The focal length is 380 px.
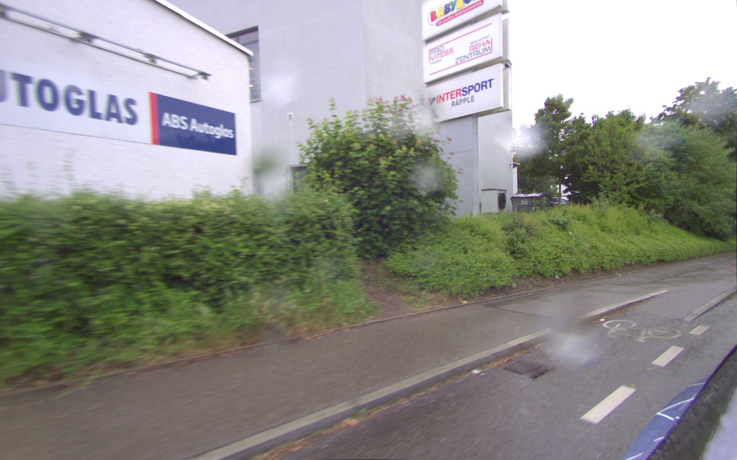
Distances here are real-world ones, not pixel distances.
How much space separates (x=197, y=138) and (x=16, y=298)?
5803mm

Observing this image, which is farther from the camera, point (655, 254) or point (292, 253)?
point (655, 254)

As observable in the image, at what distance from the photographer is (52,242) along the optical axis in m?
3.49

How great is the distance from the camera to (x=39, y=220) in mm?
3542

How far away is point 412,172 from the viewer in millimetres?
8145

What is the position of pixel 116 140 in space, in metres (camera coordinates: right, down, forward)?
(-4.59, -1.52, 7.09)

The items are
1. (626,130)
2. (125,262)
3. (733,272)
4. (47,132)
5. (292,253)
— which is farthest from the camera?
(626,130)

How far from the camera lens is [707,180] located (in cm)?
2861

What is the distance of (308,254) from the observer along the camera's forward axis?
19.6ft

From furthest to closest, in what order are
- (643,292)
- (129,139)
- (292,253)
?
(643,292), (129,139), (292,253)

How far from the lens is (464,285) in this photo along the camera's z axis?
7232 mm

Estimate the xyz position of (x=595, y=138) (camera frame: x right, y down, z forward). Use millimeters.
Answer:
(12018, -4348, 19759)

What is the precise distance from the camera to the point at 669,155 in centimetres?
2153

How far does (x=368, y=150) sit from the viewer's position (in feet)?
26.3

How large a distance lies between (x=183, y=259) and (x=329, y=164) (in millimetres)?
4639

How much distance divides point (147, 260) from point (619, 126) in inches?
1025

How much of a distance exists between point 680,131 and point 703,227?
7.14 meters

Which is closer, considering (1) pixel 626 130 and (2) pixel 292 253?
(2) pixel 292 253

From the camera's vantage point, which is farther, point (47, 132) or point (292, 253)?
point (47, 132)

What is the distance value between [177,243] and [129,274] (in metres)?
0.56

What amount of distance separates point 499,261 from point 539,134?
1715 cm

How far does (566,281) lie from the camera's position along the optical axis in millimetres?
9704

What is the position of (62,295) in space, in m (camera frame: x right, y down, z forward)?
(-2.90, 0.65, 3.67)
